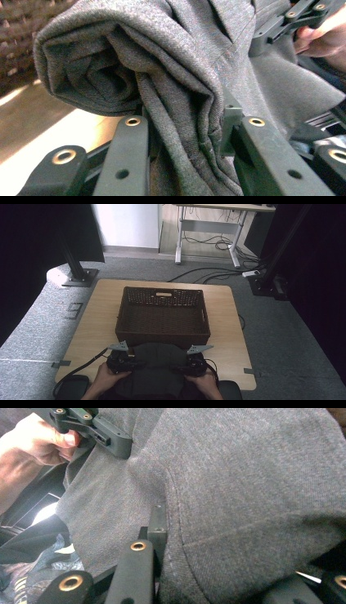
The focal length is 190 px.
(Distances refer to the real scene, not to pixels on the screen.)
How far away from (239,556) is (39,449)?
0.256 meters

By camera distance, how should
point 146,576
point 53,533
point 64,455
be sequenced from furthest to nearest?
point 53,533 > point 64,455 > point 146,576

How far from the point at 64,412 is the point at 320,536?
20.6 centimetres

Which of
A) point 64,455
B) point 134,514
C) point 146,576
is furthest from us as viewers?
point 64,455

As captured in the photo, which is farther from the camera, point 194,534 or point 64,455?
point 64,455

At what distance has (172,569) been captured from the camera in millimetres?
69

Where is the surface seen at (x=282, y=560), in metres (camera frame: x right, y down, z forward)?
(0.037, 0.018, 0.063)

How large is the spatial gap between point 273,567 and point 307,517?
20 millimetres

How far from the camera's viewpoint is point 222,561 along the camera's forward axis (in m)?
0.067

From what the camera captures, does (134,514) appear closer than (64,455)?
Yes

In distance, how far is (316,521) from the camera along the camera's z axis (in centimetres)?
6.3

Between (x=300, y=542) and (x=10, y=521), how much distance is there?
0.492m

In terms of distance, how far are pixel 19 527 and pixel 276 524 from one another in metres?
0.512

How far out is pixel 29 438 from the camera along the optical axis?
8.37 inches

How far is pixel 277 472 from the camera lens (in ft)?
0.233

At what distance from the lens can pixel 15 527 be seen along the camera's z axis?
39.9 centimetres

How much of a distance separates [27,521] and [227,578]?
48.9 cm

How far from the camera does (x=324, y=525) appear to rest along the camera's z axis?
6.4cm

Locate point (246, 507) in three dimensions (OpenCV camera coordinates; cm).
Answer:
(2.8, 0.0, 7.1)

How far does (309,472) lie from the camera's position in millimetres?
67

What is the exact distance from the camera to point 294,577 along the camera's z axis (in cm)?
6.3

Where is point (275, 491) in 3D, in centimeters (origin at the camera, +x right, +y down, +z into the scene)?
(3.8, -0.5, 6.9)
